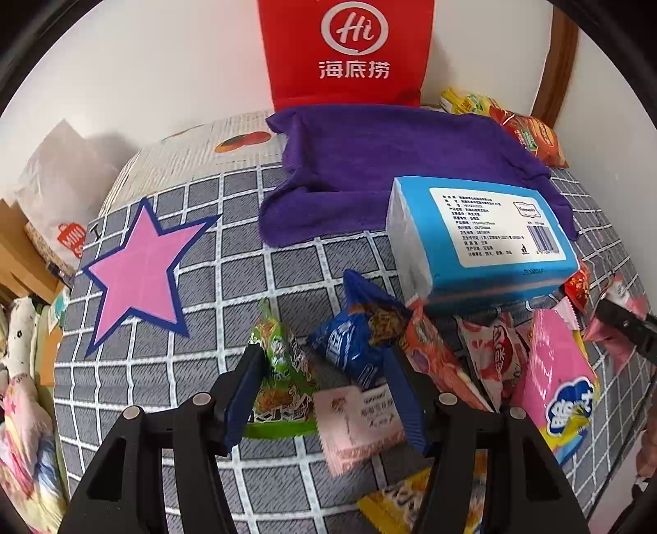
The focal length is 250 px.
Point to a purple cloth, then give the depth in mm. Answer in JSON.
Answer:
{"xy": [390, 160], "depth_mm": 258}

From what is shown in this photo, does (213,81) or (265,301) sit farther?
(213,81)

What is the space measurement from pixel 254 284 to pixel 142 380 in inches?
4.69

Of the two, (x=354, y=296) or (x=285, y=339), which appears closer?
(x=285, y=339)

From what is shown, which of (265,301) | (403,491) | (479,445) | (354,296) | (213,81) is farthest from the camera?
(213,81)

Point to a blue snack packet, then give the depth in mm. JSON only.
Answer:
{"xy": [358, 341], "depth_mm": 145}

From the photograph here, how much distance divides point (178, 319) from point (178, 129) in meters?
0.393

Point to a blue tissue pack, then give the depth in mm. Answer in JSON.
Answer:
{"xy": [485, 238], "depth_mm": 133}

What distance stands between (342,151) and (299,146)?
0.069 meters

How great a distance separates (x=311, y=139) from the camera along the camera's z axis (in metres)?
0.263

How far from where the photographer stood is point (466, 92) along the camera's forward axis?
0.313m

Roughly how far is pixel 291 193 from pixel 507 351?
0.194m

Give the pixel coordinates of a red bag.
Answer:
[349, 49]

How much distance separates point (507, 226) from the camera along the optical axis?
138mm

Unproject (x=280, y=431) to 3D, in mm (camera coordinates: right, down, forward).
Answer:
(-23, 77, 116)

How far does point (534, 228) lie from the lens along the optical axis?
137 millimetres

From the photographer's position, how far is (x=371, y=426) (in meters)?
0.120

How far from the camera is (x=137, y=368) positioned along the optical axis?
15.0 centimetres

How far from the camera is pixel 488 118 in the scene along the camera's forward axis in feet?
0.913

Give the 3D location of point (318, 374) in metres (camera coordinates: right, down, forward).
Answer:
(-0.004, 0.056, 0.153)

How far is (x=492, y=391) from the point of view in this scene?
12.3 centimetres
